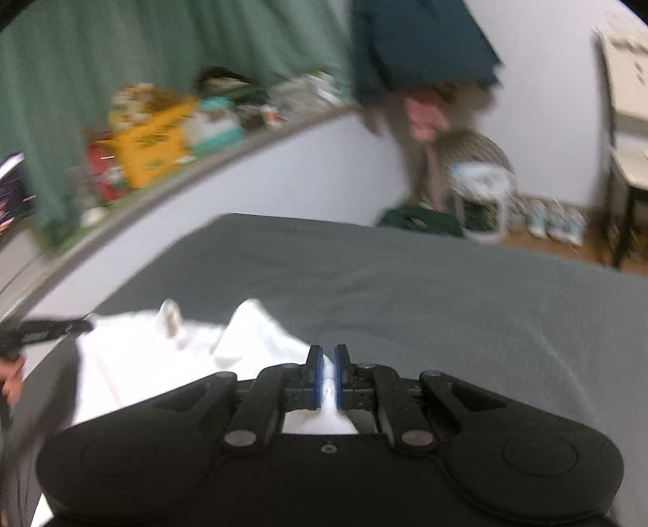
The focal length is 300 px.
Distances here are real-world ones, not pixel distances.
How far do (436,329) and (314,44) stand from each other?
1163mm

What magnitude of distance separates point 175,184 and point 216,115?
1.414 ft

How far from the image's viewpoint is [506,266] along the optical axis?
0.986ft

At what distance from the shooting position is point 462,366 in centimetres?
22.6

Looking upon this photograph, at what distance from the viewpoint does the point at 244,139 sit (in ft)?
2.65

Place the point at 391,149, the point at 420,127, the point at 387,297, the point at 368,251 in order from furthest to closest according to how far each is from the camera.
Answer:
the point at 391,149
the point at 420,127
the point at 368,251
the point at 387,297

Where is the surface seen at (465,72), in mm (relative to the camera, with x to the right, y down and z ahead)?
(493, -762, 825)

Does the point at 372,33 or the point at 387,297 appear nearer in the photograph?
the point at 387,297

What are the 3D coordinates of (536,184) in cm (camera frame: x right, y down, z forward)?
(100.3, -47.4, 116.8)

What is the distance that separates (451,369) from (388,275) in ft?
0.49

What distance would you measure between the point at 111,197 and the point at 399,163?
129.1 centimetres

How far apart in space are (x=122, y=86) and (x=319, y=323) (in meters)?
1.39

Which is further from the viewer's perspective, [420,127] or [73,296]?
[420,127]

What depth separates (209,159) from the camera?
0.71m

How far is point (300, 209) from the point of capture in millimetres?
1000

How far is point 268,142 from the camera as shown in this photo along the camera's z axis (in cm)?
85.4

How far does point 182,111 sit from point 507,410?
1247 mm

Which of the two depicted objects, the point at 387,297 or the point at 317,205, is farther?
the point at 317,205

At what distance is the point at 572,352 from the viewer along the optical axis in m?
0.19

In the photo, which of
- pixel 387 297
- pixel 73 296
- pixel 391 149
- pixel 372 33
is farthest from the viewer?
pixel 391 149

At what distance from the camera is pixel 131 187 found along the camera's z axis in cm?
87.9

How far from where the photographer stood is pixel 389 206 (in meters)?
1.40

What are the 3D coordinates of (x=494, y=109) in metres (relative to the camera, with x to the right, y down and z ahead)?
(0.758, -0.796, 1.079)
